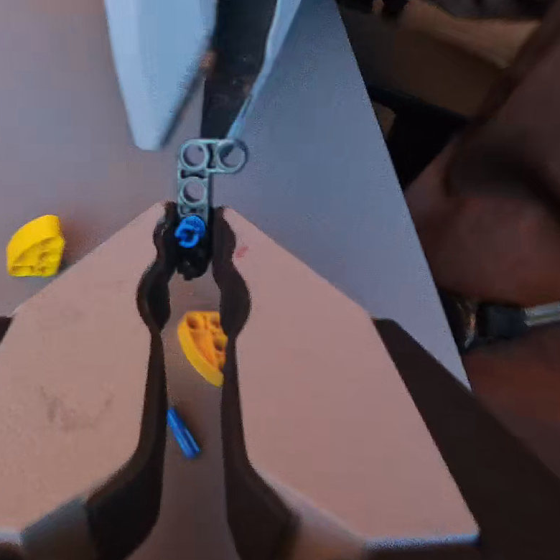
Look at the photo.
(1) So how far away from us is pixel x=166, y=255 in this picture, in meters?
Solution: 0.117
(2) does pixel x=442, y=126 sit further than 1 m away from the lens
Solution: Nope.
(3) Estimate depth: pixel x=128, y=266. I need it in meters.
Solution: 0.104
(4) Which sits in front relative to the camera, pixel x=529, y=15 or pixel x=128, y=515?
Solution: pixel x=128, y=515
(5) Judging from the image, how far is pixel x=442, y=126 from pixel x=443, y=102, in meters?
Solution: 0.030
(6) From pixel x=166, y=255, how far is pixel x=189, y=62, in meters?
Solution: 0.039
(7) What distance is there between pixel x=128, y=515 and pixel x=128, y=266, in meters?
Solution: 0.047
